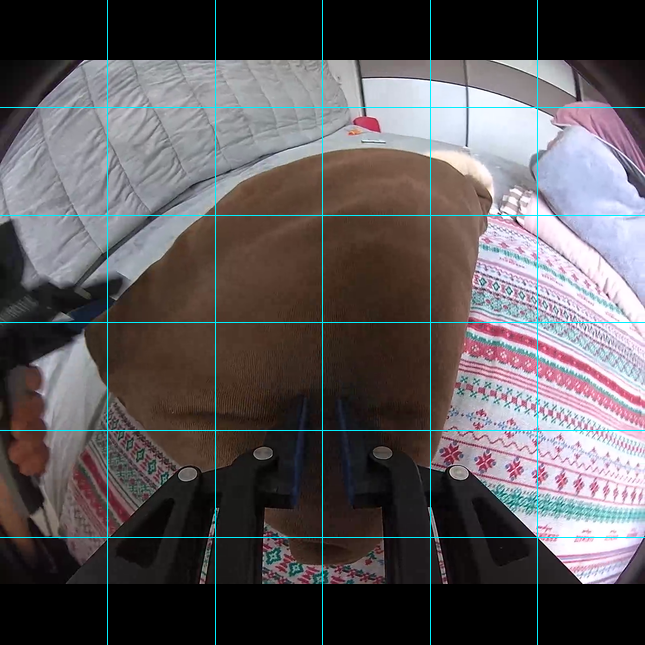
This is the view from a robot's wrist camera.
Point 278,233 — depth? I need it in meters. 0.139
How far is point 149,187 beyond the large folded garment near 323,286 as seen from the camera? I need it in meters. 0.261
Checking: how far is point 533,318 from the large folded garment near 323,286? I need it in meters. 0.232
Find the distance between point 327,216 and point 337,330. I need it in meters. 0.072
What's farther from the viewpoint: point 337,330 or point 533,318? point 533,318
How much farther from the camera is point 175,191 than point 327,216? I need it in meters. 0.306
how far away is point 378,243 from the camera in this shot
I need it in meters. 0.122
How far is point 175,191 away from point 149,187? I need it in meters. 0.072
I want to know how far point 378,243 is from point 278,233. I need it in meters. 0.061
